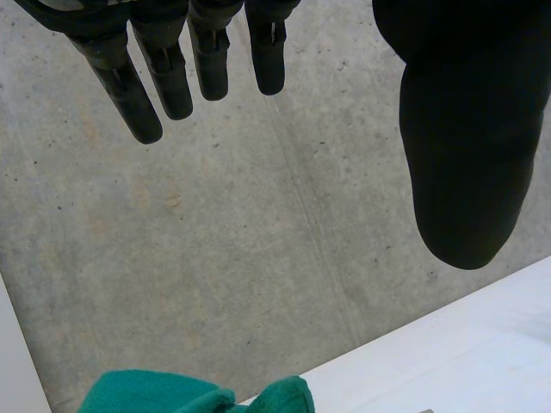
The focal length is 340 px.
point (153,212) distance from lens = 64.5 cm
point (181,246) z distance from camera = 65.0 cm
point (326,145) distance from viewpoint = 71.4 cm
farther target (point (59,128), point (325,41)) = point (325,41)
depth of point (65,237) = 61.5 cm
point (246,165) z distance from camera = 68.1 cm
